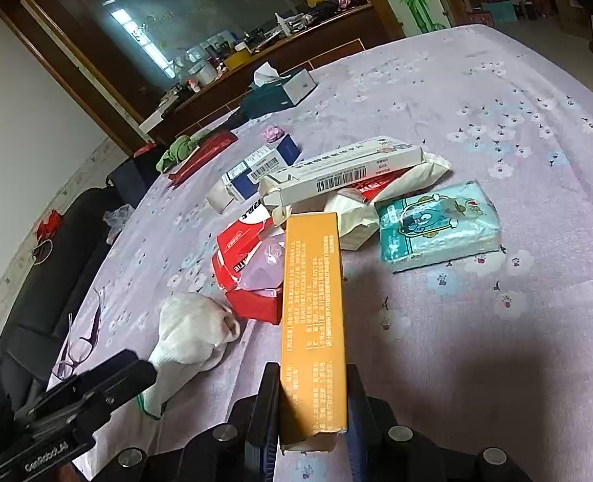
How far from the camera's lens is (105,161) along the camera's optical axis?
163.2cm

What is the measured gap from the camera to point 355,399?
0.282 feet

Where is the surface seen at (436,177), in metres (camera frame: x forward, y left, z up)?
(0.221, -0.105, 0.051)

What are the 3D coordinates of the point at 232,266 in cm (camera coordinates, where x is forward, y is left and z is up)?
(26.5, 5.5, -2.1)

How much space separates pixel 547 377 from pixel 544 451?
0.036 meters

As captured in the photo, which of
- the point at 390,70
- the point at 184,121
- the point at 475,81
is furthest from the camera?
the point at 184,121

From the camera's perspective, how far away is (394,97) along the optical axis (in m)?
0.386

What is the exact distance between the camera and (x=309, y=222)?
5.74 inches

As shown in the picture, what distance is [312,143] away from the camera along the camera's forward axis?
40.3cm

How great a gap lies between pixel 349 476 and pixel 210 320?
0.463 ft

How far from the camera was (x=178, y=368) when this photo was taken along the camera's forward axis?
20.9 centimetres

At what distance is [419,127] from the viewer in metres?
0.304

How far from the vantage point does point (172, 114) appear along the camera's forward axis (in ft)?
4.256

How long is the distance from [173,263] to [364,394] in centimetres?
35.6

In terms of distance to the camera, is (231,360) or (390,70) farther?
(390,70)

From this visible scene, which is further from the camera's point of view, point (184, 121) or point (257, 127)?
point (184, 121)

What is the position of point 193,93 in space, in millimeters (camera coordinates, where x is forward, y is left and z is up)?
(1257, 458, 676)

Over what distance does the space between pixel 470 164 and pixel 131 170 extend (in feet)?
4.863

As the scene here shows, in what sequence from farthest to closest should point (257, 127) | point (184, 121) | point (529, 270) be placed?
point (184, 121) > point (257, 127) > point (529, 270)

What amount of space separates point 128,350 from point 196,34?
3.363 meters

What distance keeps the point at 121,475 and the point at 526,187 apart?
26.4 cm

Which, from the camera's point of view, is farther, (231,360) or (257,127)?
(257,127)

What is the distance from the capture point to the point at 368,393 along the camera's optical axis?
151 mm
